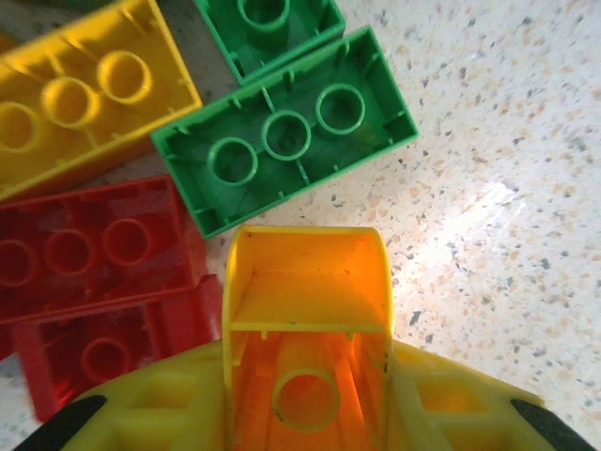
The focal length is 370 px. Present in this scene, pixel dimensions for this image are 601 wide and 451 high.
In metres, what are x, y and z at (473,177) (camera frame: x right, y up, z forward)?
(0.058, 0.016, 0.121)

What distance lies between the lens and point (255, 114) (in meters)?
0.110

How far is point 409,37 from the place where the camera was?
0.380 ft

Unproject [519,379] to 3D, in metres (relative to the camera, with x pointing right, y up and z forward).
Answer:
(0.078, -0.055, 0.128)

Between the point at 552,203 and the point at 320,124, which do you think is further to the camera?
the point at 552,203

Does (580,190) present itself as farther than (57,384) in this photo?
Yes

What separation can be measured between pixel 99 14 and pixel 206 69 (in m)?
0.032

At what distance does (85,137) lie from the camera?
99 millimetres

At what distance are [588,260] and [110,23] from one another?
165 mm

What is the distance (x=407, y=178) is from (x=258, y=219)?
0.051 meters

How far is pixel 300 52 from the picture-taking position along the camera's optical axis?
0.306ft

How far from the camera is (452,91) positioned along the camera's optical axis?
4.64 inches

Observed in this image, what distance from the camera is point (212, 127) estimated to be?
0.105 metres

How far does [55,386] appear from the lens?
101 millimetres

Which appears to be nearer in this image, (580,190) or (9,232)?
(9,232)

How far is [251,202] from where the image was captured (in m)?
0.112

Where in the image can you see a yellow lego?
(305, 301)

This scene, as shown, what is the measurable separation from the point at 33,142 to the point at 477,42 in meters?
0.134
